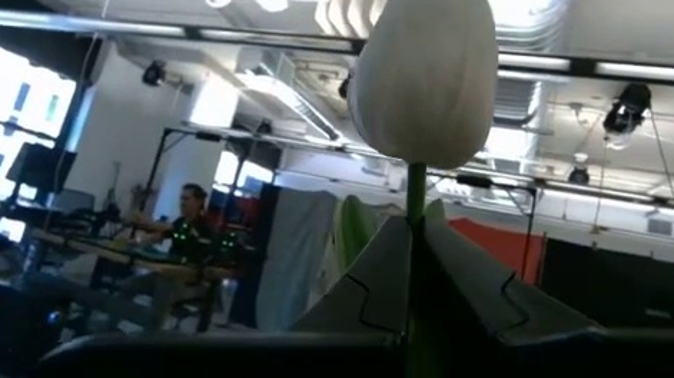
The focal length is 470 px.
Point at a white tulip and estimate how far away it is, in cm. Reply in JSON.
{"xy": [427, 69], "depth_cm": 9.8}
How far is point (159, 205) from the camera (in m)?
4.10
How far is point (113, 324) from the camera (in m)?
3.16
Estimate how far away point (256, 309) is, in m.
5.23
